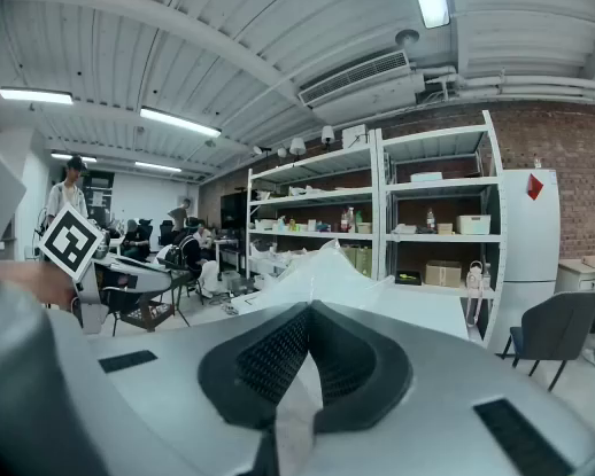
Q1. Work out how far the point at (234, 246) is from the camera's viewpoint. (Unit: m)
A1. 3.64 m.

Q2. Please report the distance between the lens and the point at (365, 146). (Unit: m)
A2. 1.40 m.

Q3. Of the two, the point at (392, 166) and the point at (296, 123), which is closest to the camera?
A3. The point at (392, 166).

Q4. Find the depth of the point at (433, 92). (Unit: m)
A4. 1.26 m.

